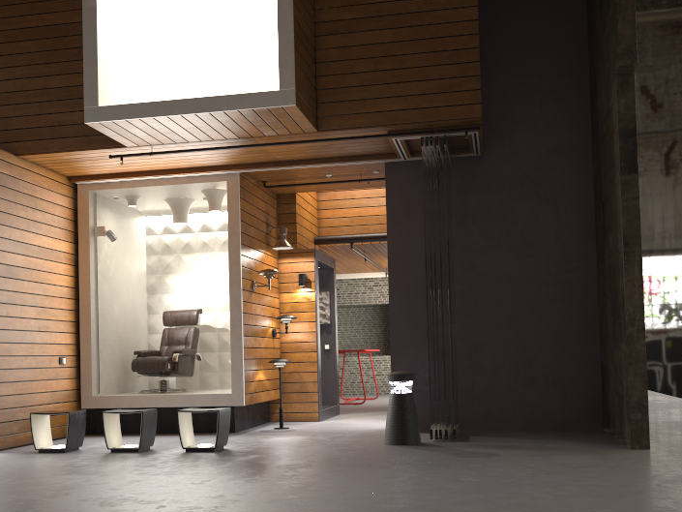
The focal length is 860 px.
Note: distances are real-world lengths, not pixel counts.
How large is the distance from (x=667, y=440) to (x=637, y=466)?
6.07 ft

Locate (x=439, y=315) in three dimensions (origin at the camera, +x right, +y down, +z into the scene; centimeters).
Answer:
(100, 60, 868)

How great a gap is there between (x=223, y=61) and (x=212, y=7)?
2.07ft

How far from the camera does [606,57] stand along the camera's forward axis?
26.6ft

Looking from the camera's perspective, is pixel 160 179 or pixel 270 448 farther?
pixel 160 179

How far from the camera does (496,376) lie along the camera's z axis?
30.6 ft

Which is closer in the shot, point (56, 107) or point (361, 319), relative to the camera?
point (56, 107)

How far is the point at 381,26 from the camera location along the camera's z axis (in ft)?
28.0

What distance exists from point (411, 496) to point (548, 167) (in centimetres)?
541

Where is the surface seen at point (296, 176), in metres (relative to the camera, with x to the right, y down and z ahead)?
(-0.54, -0.96, 10.57)

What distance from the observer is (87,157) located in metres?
9.29

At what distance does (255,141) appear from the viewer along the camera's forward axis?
29.0 feet

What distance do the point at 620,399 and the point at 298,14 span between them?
4549 mm

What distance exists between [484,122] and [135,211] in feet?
15.9

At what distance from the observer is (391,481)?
5655 mm

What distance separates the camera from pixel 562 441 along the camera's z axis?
7.90 meters

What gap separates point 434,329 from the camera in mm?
8480

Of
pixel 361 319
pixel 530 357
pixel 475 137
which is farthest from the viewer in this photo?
pixel 361 319

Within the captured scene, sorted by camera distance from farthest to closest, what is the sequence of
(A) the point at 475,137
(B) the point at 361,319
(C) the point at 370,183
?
1. (B) the point at 361,319
2. (C) the point at 370,183
3. (A) the point at 475,137

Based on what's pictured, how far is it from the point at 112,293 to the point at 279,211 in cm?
247

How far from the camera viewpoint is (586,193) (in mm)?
9388

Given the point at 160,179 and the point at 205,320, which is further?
the point at 205,320

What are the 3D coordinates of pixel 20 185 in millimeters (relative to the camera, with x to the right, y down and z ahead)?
(-3406, -747, 9172)
